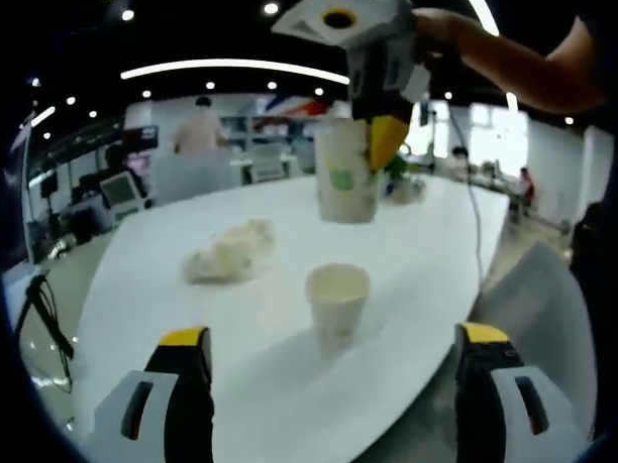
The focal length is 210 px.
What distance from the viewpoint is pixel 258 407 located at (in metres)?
0.165

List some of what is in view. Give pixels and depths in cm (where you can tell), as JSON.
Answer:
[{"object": "held cup", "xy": [344, 180], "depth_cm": 17.1}, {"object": "white table", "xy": [144, 293]}, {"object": "standing cup", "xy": [337, 300]}]

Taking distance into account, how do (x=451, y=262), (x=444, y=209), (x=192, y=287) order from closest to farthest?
(x=192, y=287), (x=451, y=262), (x=444, y=209)

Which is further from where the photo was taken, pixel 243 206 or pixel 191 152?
pixel 191 152

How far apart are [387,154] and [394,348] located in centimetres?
23.0

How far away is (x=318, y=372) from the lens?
209 mm

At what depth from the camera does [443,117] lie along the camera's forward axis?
4.256m

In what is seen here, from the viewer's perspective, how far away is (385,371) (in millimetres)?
201

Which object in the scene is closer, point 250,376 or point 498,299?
point 250,376

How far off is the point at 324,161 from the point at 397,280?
0.932 feet

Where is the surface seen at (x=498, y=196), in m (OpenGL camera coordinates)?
(1.508, 0.302, -1.212)

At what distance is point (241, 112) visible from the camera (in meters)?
4.603

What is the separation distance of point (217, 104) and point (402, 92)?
5.557 metres

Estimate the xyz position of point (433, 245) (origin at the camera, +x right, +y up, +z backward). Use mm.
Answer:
(319, -35, -486)

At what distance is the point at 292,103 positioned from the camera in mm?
5261

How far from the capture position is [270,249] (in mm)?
468

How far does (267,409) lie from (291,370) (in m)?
0.059

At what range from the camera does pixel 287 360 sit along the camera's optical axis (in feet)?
0.740
